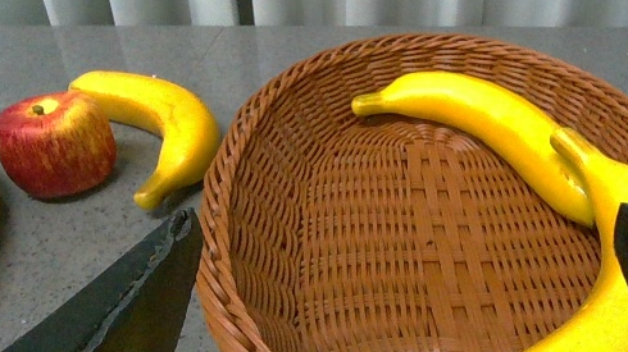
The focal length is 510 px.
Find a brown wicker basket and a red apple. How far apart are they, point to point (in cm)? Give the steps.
Brown wicker basket: pixel (385, 264), depth ~ 28.1 cm
Red apple: pixel (55, 144), depth ~ 32.0 cm
Difference across the image ~ 21.5 cm
Depth difference = 32.0 - 28.1 = 3.9 cm
Straight-line distance = sqrt(difference across the image**2 + depth difference**2) = sqrt(21.5**2 + 3.9**2) = 21.9 cm
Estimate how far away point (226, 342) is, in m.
0.175
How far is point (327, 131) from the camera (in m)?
0.382
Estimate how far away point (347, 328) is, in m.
0.246
